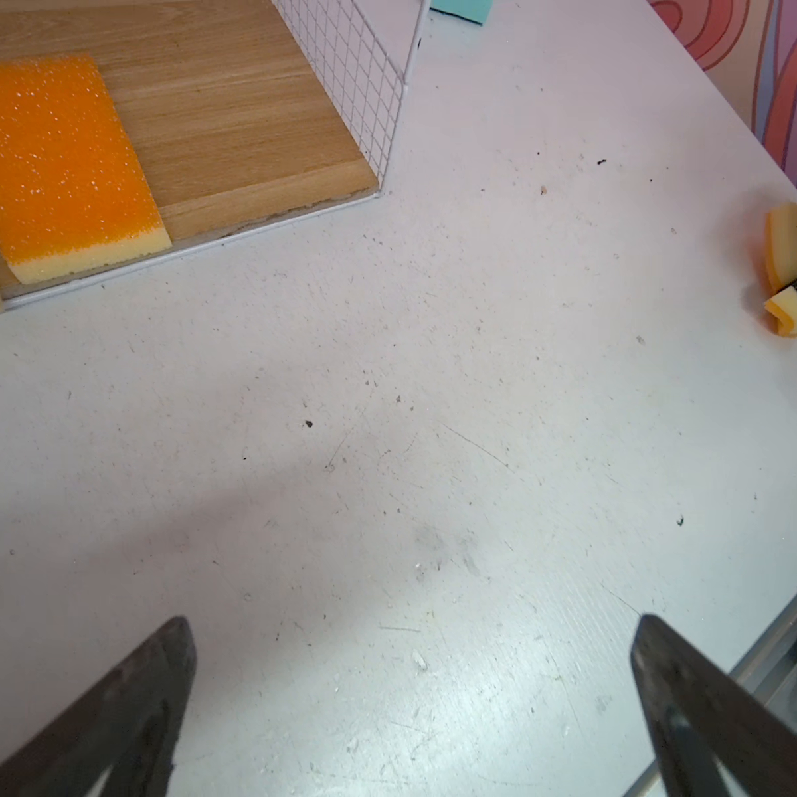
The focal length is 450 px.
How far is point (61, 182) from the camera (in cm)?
22.2
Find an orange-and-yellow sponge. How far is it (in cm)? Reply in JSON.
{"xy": [69, 203], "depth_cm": 21.9}
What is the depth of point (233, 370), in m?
0.242
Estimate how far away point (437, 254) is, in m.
0.309
